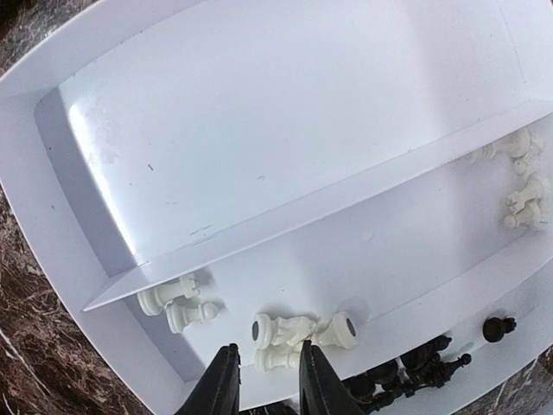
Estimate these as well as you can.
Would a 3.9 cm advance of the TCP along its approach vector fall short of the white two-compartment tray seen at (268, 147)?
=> Yes
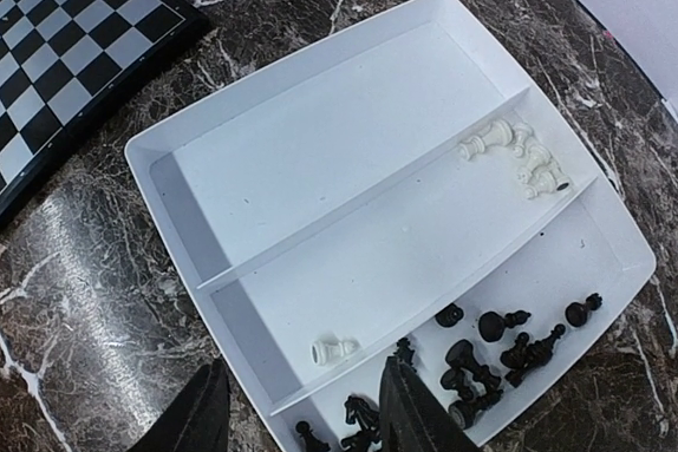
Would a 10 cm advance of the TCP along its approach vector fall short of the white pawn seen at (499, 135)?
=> Yes
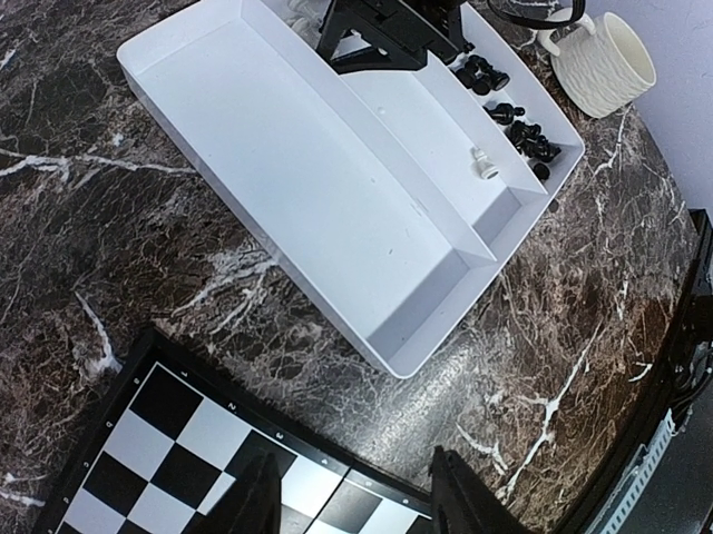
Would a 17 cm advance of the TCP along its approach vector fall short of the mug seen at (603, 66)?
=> Yes
